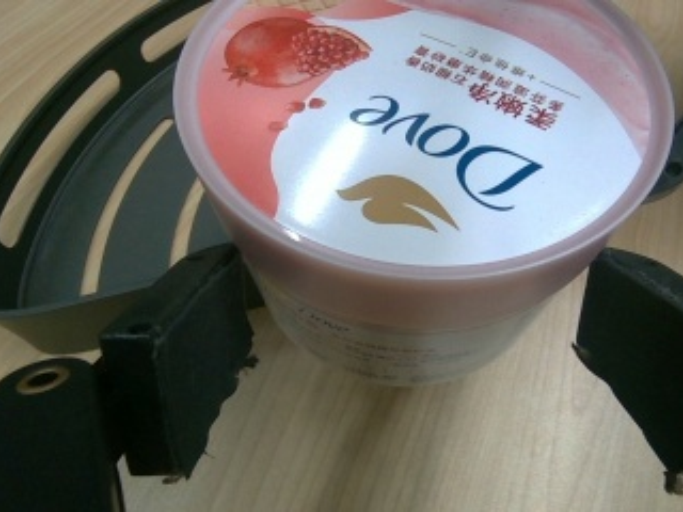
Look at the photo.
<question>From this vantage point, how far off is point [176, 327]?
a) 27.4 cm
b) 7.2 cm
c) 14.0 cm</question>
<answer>b)</answer>
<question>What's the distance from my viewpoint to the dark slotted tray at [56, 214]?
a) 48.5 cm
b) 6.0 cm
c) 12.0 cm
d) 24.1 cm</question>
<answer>d)</answer>
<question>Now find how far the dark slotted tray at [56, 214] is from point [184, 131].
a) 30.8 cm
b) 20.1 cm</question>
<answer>b)</answer>
